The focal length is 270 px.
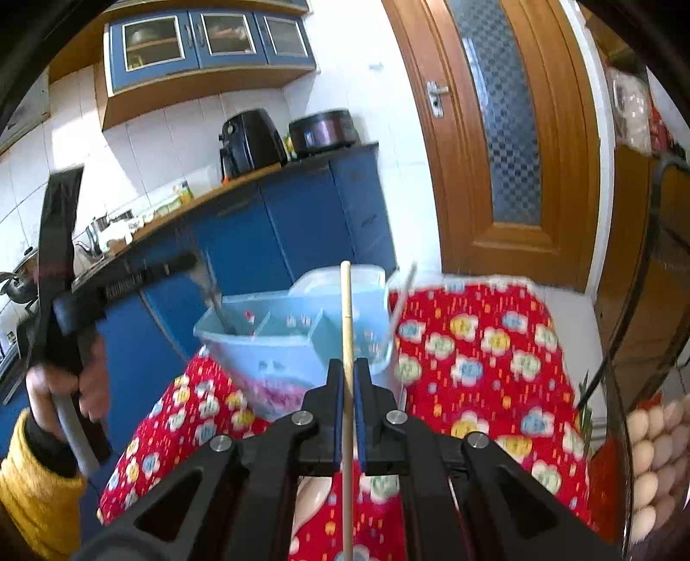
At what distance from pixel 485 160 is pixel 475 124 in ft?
0.57

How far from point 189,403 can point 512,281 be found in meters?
0.54

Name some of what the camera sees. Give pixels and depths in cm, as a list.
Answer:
- light blue utensil box (267, 349): 19.7 cm
- wooden chopstick (346, 328): 12.3 cm
- fork (217, 308): 26.7 cm
- red flowered tablecloth (483, 354): 28.7 cm

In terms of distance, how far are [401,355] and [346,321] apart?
0.23 m

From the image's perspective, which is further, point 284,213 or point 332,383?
point 284,213

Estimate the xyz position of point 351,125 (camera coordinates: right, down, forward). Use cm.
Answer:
(2.5, -82.9, 106.6)

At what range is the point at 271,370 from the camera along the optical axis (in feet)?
0.69

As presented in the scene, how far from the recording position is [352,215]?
117.7cm

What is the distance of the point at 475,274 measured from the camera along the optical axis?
132.3cm

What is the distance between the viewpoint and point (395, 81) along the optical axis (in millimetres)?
935

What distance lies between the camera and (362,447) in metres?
0.07

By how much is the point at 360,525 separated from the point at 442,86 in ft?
4.53

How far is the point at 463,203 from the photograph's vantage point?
3.745ft

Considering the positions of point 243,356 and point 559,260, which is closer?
point 243,356

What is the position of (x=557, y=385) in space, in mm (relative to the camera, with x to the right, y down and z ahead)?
(235, 95, 212)

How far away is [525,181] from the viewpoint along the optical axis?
2.977ft

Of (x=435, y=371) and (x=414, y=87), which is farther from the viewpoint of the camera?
(x=414, y=87)

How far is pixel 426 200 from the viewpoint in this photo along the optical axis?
4.186 ft
